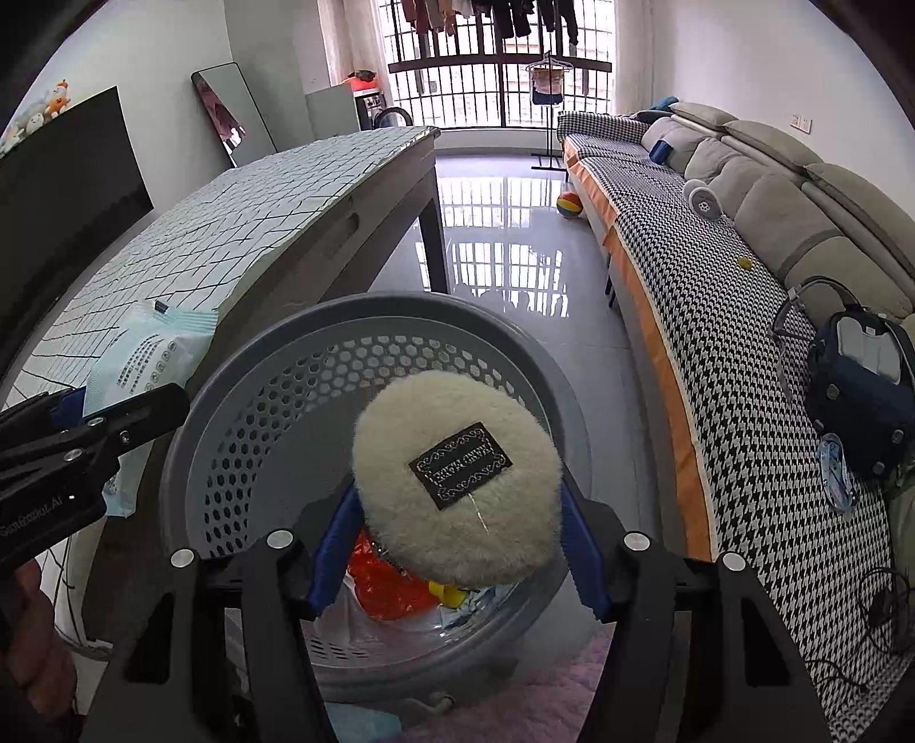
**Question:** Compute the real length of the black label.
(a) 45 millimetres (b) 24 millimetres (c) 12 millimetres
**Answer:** b

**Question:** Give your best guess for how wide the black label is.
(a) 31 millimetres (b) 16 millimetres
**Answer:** b

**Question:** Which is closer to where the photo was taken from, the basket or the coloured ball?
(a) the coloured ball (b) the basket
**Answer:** b

